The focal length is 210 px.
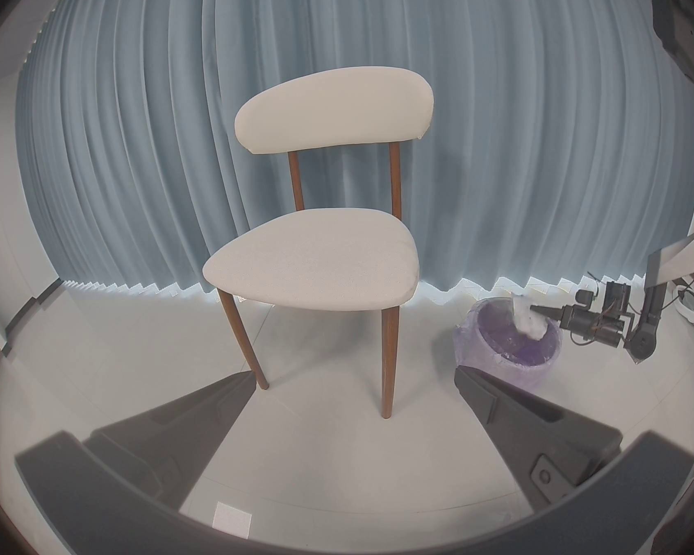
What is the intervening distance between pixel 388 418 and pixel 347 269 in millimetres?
460

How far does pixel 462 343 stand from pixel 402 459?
332mm

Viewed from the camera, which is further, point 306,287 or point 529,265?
point 529,265

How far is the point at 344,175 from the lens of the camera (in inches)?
26.13

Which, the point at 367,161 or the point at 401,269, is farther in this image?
the point at 367,161

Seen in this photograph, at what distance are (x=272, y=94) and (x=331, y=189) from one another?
39.4 cm

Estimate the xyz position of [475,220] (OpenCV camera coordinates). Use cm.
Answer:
(49.9, -21.7, 72.8)

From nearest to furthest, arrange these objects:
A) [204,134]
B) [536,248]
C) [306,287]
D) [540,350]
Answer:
[306,287] → [540,350] → [204,134] → [536,248]

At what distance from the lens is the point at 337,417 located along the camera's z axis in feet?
1.75

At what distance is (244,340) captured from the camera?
47.3 cm

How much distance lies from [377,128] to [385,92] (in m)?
0.08

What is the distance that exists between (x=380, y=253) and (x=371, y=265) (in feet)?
0.13

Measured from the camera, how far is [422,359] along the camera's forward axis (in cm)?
65.1

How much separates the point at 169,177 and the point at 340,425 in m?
1.05

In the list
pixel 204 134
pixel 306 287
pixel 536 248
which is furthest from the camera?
pixel 536 248

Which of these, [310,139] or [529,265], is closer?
[310,139]

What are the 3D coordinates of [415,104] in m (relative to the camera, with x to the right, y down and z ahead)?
(0.134, -0.341, 0.330)

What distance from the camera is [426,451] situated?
1.405ft

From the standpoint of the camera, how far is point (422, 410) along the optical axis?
52.2 cm

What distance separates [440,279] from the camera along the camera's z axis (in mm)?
833

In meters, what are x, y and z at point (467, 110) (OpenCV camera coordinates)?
(0.340, -0.472, 0.446)

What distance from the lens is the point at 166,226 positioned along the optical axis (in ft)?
2.62

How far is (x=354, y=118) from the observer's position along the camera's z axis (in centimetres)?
39.5
